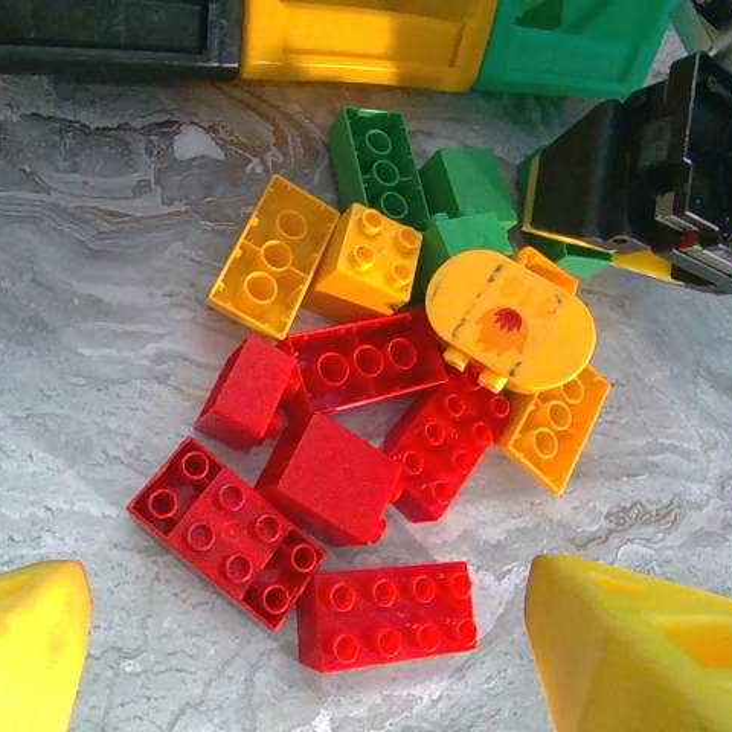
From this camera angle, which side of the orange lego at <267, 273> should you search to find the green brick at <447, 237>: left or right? Right
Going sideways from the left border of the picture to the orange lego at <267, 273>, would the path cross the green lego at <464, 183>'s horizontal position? No
